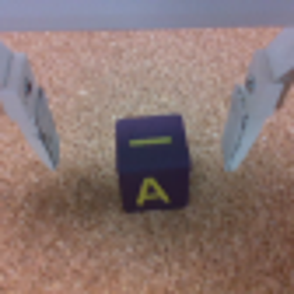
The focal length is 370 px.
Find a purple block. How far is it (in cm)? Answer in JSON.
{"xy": [152, 162], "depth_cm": 16.8}
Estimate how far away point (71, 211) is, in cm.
19.4
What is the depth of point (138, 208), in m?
0.189
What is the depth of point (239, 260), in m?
0.174
